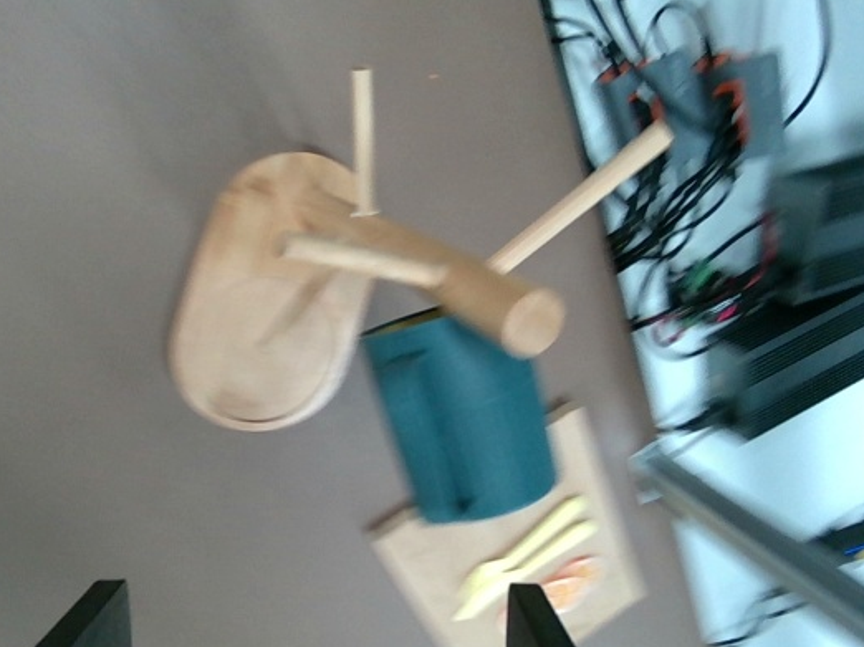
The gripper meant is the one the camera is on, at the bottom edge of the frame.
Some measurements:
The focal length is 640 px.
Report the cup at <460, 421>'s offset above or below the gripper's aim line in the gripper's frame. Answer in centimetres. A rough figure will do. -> 3 cm up
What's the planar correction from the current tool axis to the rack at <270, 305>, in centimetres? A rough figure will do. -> 6 cm left and 9 cm up
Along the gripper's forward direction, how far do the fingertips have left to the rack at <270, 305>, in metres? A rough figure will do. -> 0.33 m
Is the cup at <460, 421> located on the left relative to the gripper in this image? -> No
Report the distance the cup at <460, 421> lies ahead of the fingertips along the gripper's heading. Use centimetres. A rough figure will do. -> 12 cm
